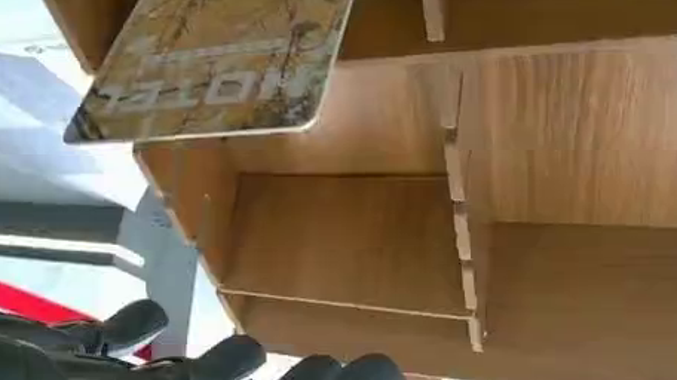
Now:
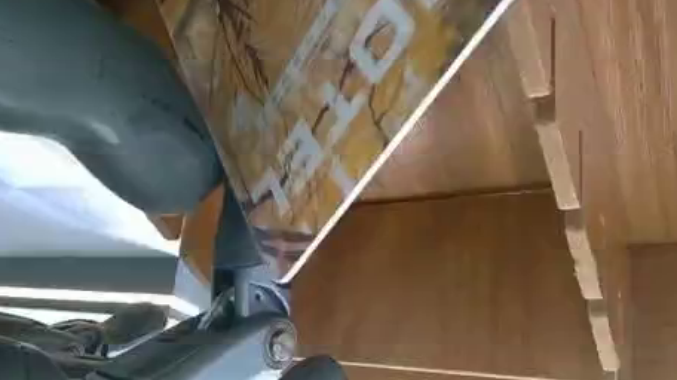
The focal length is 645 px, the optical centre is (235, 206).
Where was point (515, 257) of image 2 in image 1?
[412, 229]
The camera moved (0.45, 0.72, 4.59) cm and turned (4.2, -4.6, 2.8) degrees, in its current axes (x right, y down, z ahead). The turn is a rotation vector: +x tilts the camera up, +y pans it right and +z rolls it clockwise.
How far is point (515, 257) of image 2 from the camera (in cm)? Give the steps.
In image 1: (412, 229)
Lens distortion: small
With the camera's turn undone = (412, 229) rotated by (-4.2, 4.6, -2.8) degrees = (472, 268)
Disparity in x = 472 - 515 = -43 px
Pixels from centre = 472 - 235 = 237 px
Depth = (focal length · move right - pixels from centre · move ahead) / disparity = (645 · 0.45 - 237 · 4.59) / (-43) = (290.25 - 1087.83) / (-43) = -797.58 / (-43) = 18.5 cm
